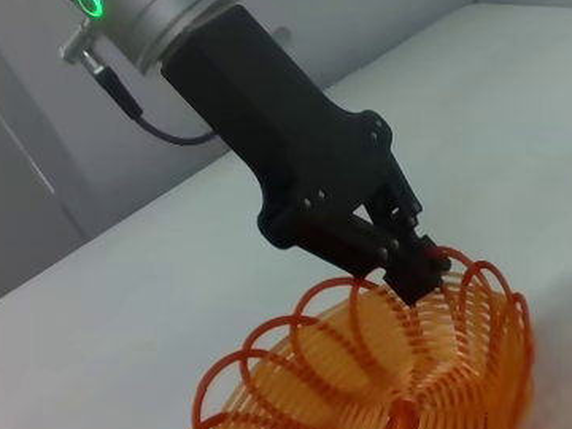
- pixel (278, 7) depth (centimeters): 83.5
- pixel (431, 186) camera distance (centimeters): 58.4
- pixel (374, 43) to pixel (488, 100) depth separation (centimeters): 21.6
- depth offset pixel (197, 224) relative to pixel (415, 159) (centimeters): 9.5
